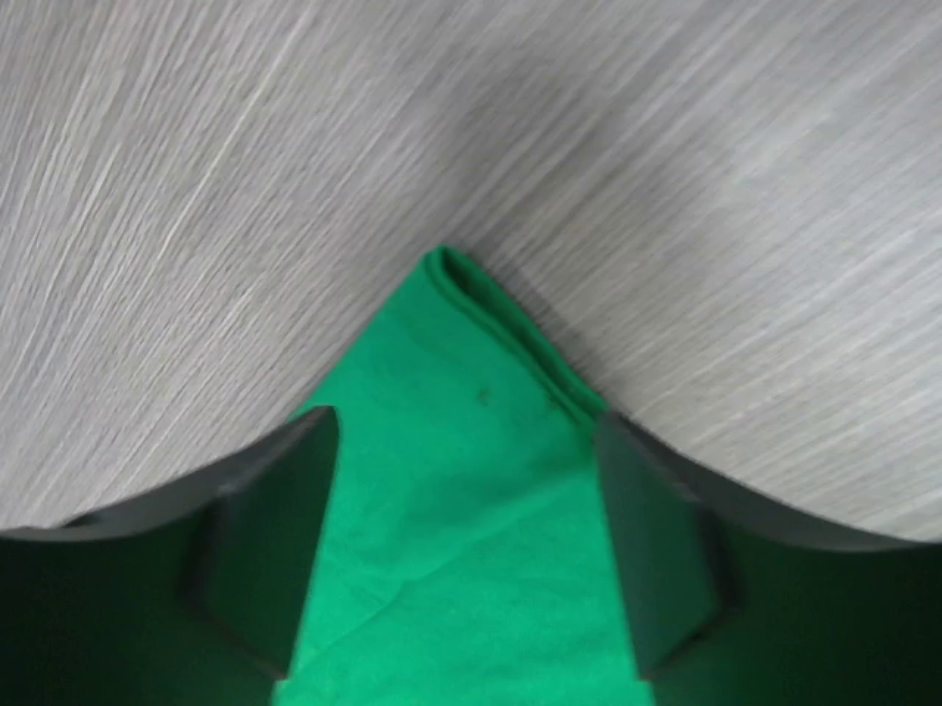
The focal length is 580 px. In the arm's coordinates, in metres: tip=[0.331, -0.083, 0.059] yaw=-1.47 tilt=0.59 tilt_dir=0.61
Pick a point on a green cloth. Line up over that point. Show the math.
Green cloth: at (465, 584)
Going straight down, the gripper lands at: (506, 362)
Offset right in the picture ≈ -0.015 m
Offset up in the picture ≈ -0.099 m
Picture right, in the arm's axes = (cos(yaw), sin(yaw)) = (cos(-1.47), sin(-1.47)) = (0.101, -0.995)
Picture up, in the arm's axes = (-sin(yaw), cos(yaw)) = (0.995, 0.101)
Move = offset right × picture right + offset up × picture up = -0.015 × (0.101, -0.995) + (-0.099) × (0.995, 0.101) = (-0.100, 0.005) m
New position = tip + move = (0.331, -0.083) + (-0.100, 0.005) = (0.231, -0.078) m
Distance to move = √((-0.100)² + 0.005²) = 0.100 m
Lined up already (within 0.02 m)? 0.100 ≥ 0.02, so no
